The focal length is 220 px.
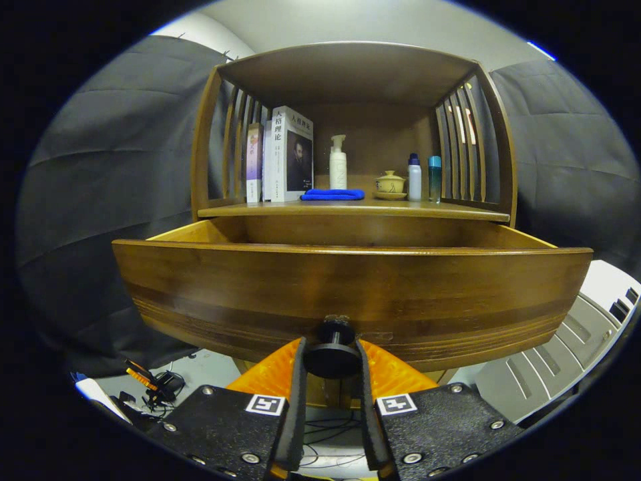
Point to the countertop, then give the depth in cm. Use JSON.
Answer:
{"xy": [356, 208], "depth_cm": 29.4}

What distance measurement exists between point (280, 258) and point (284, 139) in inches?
16.18

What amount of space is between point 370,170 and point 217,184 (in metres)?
0.692

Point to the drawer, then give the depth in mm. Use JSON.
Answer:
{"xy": [351, 288], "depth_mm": 132}

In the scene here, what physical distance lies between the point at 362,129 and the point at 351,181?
7.89 inches

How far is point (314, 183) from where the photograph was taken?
2.108 ft

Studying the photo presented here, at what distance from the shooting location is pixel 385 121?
56.8 cm

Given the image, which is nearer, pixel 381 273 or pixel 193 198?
pixel 381 273

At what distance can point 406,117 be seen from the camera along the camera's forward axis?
1.810ft

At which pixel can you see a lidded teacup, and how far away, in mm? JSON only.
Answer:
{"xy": [390, 184], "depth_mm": 500}

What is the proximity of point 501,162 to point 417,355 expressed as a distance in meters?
0.358

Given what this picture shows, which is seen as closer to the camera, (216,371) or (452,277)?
(452,277)

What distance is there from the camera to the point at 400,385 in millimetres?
71

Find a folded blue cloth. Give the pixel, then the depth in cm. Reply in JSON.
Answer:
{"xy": [332, 194], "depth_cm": 49.4}

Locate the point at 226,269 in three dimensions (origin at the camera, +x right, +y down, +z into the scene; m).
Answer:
(-0.068, 0.023, 0.146)

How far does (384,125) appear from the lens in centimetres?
57.3

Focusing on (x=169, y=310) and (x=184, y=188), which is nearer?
(x=169, y=310)

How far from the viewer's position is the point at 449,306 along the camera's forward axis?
0.409 ft

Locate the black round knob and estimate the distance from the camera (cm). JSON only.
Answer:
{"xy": [332, 354], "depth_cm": 10.8}

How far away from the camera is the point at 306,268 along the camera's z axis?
0.134 meters

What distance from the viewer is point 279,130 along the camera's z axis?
1.416 ft

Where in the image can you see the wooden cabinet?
(500,133)

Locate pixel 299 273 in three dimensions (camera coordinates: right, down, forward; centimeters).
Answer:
(-1.3, 2.4, 13.6)
